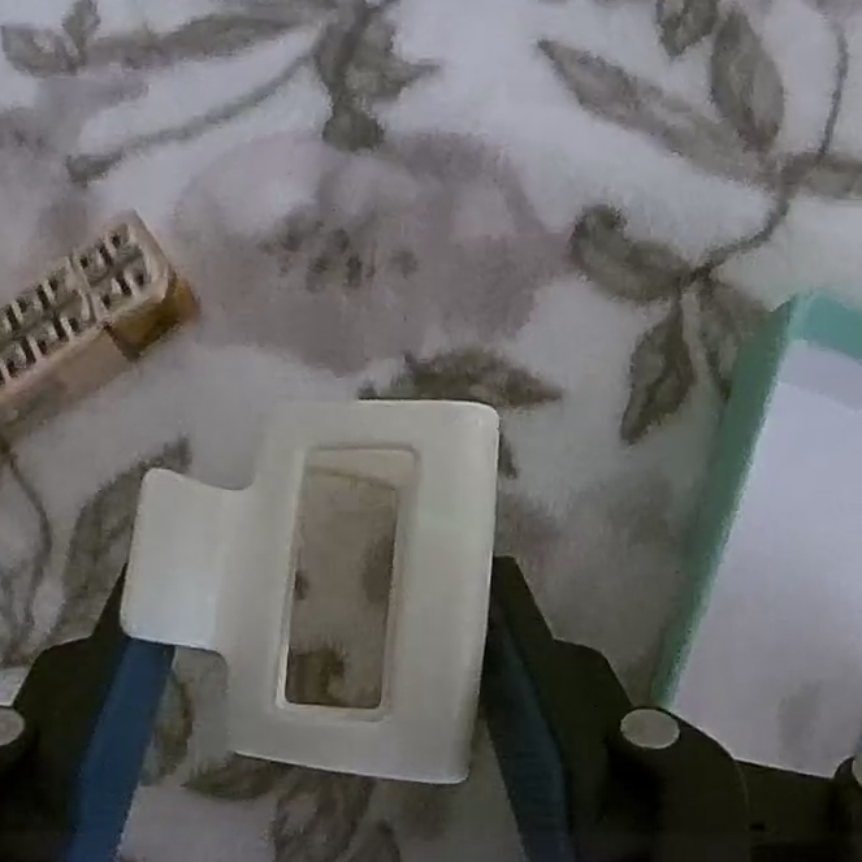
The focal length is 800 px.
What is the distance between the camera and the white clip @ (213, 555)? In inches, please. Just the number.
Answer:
4.1
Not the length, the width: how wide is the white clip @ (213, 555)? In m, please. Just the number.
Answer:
0.046
